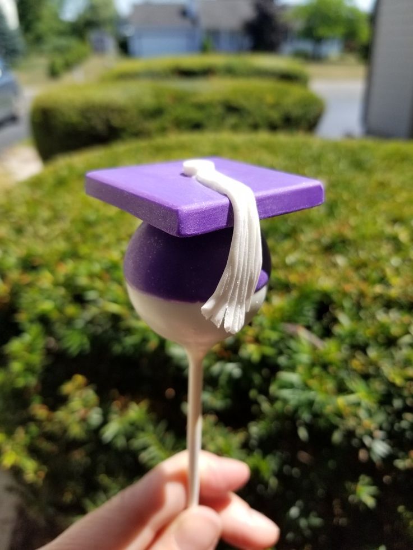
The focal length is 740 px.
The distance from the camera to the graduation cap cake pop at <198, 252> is 20 cm.
